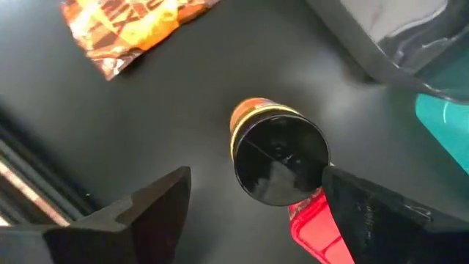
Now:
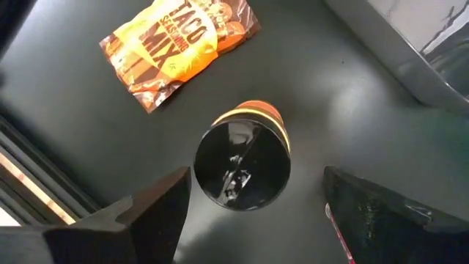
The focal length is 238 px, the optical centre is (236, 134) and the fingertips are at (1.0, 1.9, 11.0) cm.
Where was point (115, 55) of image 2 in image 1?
[73, 19]
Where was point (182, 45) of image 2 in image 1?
[141, 12]
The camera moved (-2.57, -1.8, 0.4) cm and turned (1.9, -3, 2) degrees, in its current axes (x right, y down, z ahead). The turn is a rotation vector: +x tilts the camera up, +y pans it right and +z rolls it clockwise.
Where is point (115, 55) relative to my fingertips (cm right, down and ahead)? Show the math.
Same point in image 1: (73, 19)
Lens distortion: small
Without the rotation = (73, 19) rotated by (-1.9, 3, -2) degrees = (89, 37)
Parallax in x = 89 - 115 = -26 px
Pixels from centre = 89 - 236 = -147 px
Depth = (focal length × move right - pixels from centre × move ahead) / parallax = (238 × (-2.57) - (-147) × 0.4) / (-26) = (-611.66 - (-58.8)) / (-26) = -552.86 / (-26) = 21.3 cm
Right of the camera ≈ -11.0 cm
Down from the camera ≈ -7.1 cm
From the fingertips = (right, down, depth) - fingertips = (-11.0, -7.1, 21.3) - (1.0, 1.9, 11.0) = (-12.0, -9.0, 10.3) cm
Would the fingertips close on that exact spot? no
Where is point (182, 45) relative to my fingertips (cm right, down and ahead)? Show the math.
Same point in image 1: (141, 12)
Lens distortion: small
Without the rotation = (141, 12) rotated by (-1.9, 3, -2) degrees = (153, 27)
Parallax in x = 153 - 182 = -29 px
Pixels from centre = 153 - 236 = -83 px
Depth = (focal length × move right - pixels from centre × move ahead) / parallax = (238 × (-2.57) - (-83) × 0.4) / (-29) = (-611.66 - (-33.2)) / (-29) = -578.46 / (-29) = 19.9 cm
Right of the camera = (x - centre x) × depth / focal length = (182 - 236) × 19.9 / 238 = -4.5 cm
Down from the camera = (y - centre y) × depth / focal length = (45 - 134) × 19.9 / 238 = -7.4 cm
From the fingertips = (right, down, depth) - fingertips = (-4.5, -7.4, 19.9) - (1.0, 1.9, 11.0) = (-5.5, -9.3, 8.9) cm
Would the fingertips close on that exact spot? no
